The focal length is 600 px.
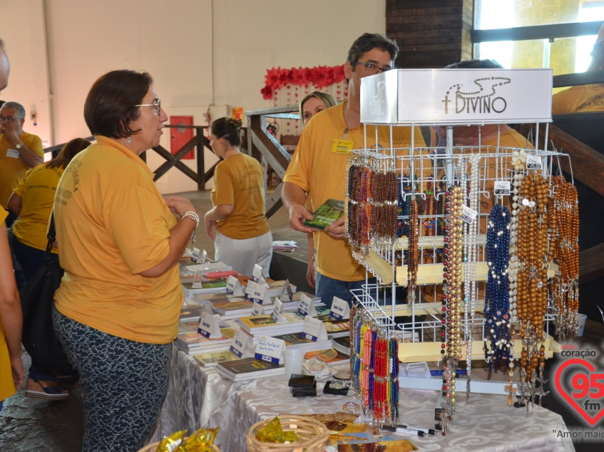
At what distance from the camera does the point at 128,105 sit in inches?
70.9

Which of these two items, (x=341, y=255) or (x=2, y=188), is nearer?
(x=341, y=255)

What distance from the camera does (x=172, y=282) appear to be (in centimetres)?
188

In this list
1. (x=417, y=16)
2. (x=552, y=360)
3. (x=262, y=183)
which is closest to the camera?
(x=552, y=360)

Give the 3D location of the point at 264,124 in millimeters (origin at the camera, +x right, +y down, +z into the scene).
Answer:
(-396, -1084, 6489)

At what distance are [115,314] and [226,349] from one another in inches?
21.9

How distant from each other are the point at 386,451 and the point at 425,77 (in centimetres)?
91

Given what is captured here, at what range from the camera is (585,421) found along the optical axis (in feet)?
7.69

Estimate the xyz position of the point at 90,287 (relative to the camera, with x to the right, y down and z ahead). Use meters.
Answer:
(-0.61, 0.18, 1.77)

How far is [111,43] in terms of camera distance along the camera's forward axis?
40.1 feet

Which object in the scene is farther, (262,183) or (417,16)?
(417,16)

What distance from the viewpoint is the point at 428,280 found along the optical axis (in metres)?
1.63

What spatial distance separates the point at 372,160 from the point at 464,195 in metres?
0.39

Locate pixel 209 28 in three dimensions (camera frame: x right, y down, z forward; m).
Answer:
(-1.77, -3.78, 11.63)

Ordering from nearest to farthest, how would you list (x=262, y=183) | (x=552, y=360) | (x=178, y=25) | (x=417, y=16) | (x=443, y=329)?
1. (x=443, y=329)
2. (x=552, y=360)
3. (x=262, y=183)
4. (x=417, y=16)
5. (x=178, y=25)

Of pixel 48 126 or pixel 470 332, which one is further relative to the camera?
pixel 48 126

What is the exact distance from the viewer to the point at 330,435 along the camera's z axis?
1497 mm

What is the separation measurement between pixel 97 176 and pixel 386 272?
85cm

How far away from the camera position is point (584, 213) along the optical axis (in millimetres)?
3456

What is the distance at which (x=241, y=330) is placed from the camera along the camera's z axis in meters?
2.17

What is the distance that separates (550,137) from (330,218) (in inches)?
59.3

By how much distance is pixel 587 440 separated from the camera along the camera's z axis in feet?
7.43

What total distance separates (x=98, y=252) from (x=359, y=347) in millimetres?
792
